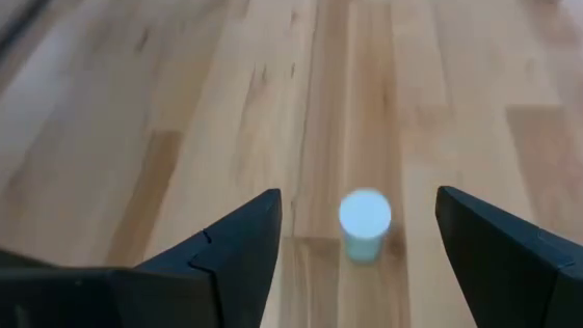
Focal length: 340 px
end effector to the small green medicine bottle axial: 4.5 centimetres
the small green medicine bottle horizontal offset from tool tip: Right 0.8 centimetres
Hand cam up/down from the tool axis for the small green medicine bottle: Down
